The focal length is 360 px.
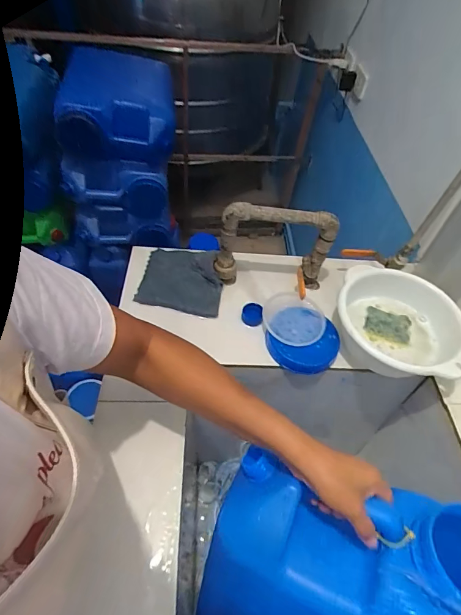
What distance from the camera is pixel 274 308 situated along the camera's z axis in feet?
2.14

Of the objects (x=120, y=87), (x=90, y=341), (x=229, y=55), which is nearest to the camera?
(x=90, y=341)

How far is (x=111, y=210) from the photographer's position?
1222mm

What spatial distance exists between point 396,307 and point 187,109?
1.41 m

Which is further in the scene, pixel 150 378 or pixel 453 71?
pixel 453 71

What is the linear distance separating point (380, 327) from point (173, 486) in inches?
16.41

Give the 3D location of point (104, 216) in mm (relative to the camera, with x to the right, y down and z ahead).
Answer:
(-436, -314, 1245)

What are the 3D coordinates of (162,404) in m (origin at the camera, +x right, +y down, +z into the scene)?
(-0.100, 0.143, 0.533)

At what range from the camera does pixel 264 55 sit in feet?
4.76

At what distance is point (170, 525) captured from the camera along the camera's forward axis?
0.44 meters

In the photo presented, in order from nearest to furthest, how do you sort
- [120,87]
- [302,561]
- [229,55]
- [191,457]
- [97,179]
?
[302,561] → [191,457] → [120,87] → [97,179] → [229,55]

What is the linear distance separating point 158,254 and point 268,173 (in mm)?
1196

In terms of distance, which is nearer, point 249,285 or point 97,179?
point 249,285

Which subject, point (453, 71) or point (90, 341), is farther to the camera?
point (453, 71)

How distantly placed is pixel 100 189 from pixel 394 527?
3.737ft

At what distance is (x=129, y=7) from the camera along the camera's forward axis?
4.959 feet

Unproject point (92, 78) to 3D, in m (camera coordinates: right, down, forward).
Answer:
(-0.404, -0.668, 1.051)

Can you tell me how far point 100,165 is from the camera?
3.597 ft

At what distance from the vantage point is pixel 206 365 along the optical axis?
40.1 cm

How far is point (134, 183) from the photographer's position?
1.14m

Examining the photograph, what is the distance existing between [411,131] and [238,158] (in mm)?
749

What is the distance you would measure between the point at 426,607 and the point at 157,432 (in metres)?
0.35

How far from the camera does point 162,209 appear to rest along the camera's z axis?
120.2 cm
